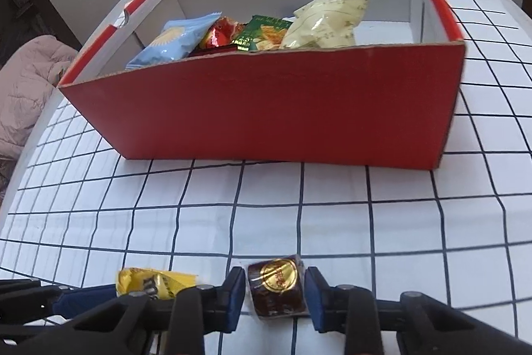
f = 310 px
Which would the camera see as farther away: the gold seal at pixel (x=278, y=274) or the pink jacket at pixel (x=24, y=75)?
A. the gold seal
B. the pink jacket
B. the pink jacket

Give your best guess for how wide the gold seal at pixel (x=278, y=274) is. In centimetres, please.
1.8cm.

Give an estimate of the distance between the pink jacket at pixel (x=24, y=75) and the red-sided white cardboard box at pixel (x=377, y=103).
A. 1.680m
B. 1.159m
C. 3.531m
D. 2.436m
B. 1.159m

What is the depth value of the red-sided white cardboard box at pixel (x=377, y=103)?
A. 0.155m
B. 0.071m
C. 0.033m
A. 0.155m

